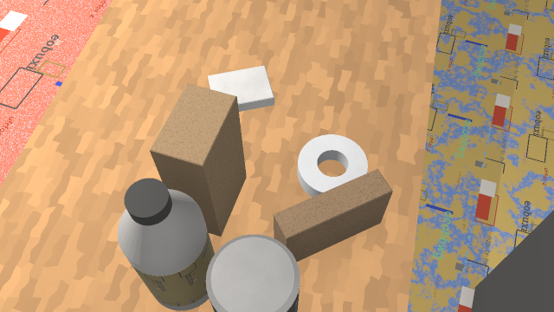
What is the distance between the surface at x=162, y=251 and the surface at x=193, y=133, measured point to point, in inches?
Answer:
About 3.7 inches.
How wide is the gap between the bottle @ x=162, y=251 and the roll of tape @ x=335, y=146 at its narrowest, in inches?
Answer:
About 4.5 inches.
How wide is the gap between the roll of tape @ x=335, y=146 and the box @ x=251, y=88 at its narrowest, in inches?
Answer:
About 2.8 inches.
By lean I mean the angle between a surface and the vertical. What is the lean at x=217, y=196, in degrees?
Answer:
About 0 degrees.
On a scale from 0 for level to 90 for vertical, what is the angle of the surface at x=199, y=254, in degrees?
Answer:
About 90 degrees.
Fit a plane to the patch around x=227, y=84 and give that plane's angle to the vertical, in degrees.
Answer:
About 90 degrees.
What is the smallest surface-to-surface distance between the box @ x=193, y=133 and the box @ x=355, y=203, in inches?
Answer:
About 2.0 inches.
